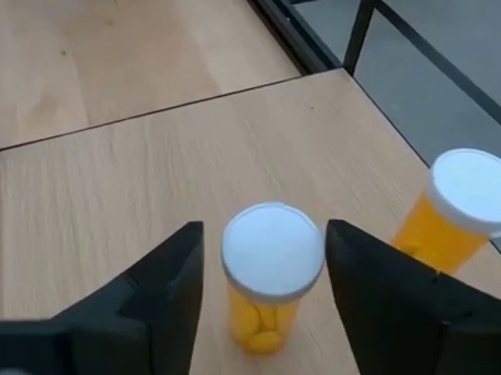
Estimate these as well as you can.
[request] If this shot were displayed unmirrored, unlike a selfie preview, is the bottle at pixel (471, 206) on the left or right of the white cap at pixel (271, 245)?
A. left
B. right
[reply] B.
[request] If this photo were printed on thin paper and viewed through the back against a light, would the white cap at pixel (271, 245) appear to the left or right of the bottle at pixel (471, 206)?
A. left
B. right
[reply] B.
